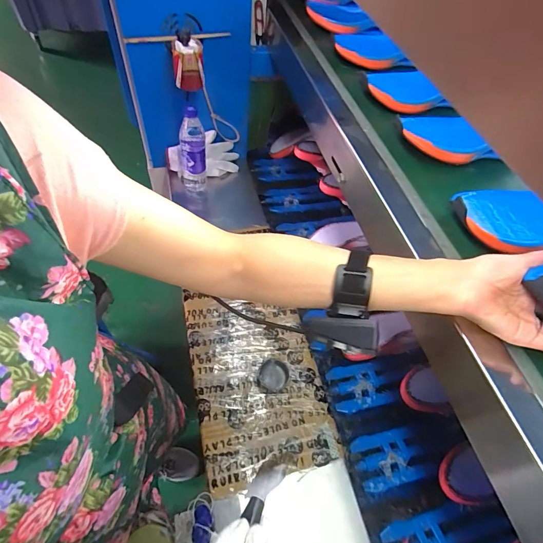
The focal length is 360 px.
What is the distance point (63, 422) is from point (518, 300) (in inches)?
16.24

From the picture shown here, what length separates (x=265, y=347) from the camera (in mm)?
750

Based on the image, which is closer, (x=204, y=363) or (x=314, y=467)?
(x=314, y=467)

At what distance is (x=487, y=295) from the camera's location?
1.130 ft

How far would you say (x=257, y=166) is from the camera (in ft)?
3.682

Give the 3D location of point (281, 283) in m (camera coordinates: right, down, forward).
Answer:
(0.010, 0.013, 0.383)

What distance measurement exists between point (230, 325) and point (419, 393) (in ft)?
1.266

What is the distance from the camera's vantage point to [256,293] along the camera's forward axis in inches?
15.51

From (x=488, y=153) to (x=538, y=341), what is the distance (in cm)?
32.7

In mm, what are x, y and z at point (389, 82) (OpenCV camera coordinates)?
(201, -321, 619)

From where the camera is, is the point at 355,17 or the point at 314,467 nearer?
the point at 314,467

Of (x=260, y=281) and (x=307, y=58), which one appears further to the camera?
(x=307, y=58)

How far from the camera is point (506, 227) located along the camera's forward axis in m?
0.457

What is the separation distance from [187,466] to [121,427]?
93.6 cm

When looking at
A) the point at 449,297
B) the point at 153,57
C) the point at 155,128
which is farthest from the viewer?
the point at 155,128

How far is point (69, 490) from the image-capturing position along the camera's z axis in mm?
266

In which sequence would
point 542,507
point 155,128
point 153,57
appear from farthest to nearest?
point 155,128 > point 153,57 > point 542,507

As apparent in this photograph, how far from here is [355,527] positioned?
59.5 cm

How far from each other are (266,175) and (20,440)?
0.998 m

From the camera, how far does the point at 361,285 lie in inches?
14.18

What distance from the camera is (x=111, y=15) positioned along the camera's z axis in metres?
0.784

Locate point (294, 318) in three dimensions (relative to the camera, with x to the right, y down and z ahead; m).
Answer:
(0.050, 0.102, 0.791)

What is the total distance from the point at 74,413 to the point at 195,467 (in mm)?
1139
